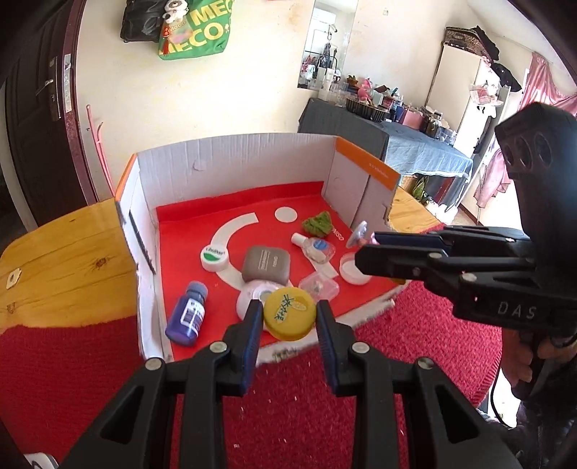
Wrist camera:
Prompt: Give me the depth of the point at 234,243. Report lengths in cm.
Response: 26.0 centimeters

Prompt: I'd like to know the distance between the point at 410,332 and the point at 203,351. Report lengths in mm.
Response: 221 millimeters

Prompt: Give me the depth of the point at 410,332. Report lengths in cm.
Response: 20.7 centimeters

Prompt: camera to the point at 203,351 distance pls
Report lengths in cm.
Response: 7.3 centimeters

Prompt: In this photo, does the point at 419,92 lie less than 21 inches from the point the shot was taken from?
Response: No

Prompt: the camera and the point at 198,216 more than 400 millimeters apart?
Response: No

